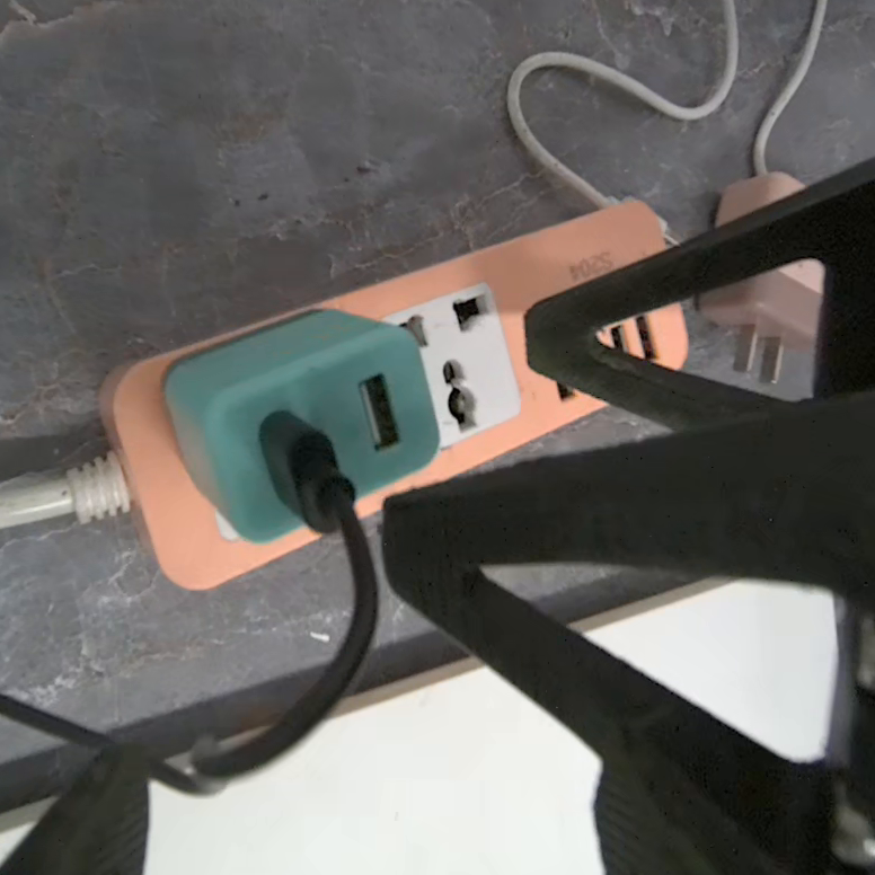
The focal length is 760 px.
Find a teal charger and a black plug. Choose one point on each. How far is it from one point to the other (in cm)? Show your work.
Teal charger: pixel (335, 369), depth ≈ 14.0 cm
Black plug: pixel (312, 486), depth ≈ 12.8 cm
Offset across the image ≈ 1.8 cm
Depth offset = 14.0 − 12.8 = 1.2 cm
Straight-line distance = √(offset across the image² + depth offset²) = √(1.8² + 1.2²) = 2.2 cm
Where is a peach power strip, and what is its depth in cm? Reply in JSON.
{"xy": [575, 250], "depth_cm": 20.4}
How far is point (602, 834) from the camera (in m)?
0.095
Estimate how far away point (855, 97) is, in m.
0.301
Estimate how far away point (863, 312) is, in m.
0.146
